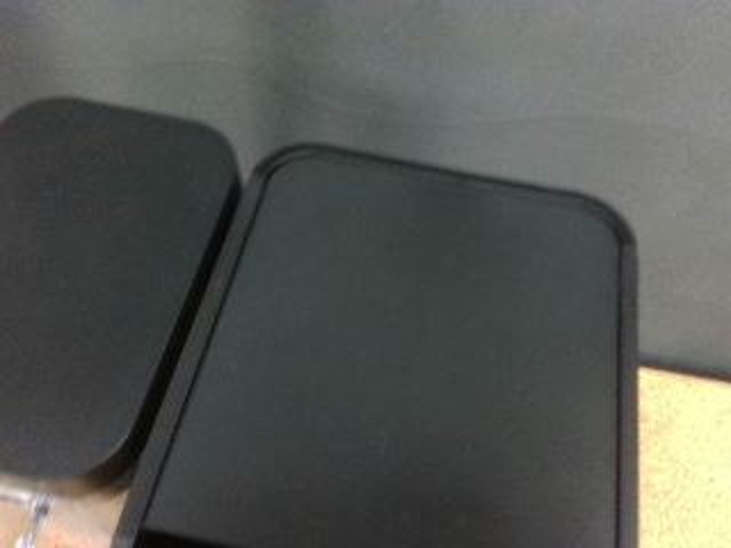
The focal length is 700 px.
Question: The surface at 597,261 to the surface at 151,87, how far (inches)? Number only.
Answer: 11.6

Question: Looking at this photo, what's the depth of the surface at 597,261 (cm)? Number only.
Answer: 20.7

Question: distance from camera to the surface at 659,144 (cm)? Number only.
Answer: 39.4

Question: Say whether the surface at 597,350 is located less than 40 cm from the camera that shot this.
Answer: yes

